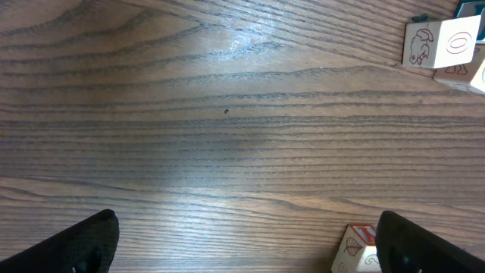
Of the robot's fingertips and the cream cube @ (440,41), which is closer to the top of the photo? the cream cube @ (440,41)
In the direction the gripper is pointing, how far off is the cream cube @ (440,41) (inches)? 4.0 in
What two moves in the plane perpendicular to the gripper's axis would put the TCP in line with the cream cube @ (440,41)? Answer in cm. 13.1 cm to the right, 5.8 cm up
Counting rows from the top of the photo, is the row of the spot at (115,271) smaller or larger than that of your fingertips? larger
